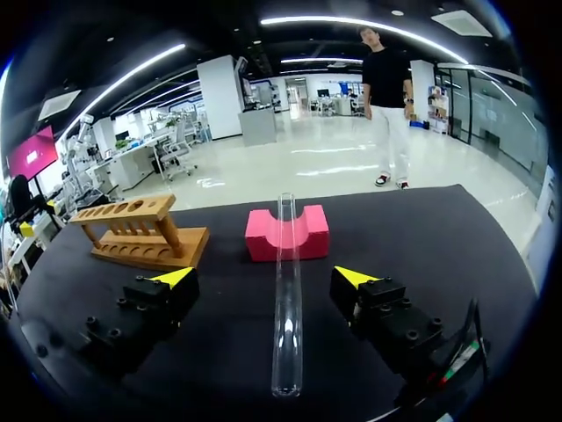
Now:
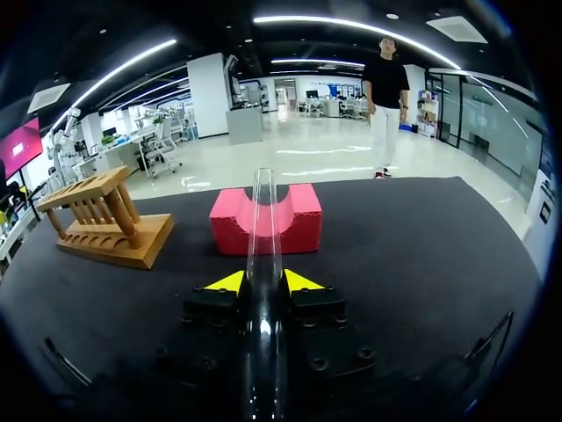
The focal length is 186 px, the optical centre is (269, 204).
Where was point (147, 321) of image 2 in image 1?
[196, 315]
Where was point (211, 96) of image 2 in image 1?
[223, 98]
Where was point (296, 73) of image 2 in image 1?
[306, 72]
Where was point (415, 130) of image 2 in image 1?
[427, 127]
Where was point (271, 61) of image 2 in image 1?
[281, 62]
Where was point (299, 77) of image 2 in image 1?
[309, 76]
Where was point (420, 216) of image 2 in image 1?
[415, 227]
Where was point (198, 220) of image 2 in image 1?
[229, 232]
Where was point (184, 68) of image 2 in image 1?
[195, 71]
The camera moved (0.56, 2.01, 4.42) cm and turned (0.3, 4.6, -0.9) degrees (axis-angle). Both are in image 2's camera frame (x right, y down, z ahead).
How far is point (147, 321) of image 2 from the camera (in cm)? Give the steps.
Same point in image 1: (196, 315)
Lens distortion: too large to triangulate
Depth ≈ 9.0 cm
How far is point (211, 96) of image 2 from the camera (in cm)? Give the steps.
Same point in image 1: (223, 98)
Lens distortion: too large to triangulate
Depth ≈ 401.3 cm
